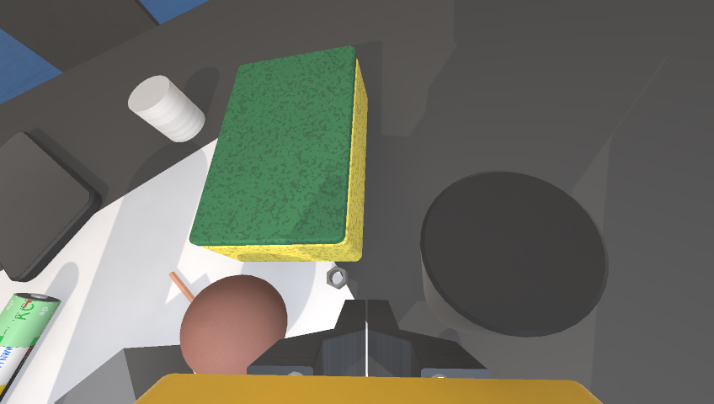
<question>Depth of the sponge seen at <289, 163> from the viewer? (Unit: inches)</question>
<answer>5.1 inches</answer>
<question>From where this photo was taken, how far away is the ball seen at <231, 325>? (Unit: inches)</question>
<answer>4.1 inches</answer>
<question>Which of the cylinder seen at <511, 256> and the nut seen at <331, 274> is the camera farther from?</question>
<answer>the nut</answer>
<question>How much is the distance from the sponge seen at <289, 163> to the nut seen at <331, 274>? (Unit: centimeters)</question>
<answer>5.9 centimeters</answer>
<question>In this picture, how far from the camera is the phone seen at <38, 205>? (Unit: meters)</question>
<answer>0.207 meters</answer>
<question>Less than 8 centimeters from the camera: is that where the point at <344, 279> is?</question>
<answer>nope</answer>
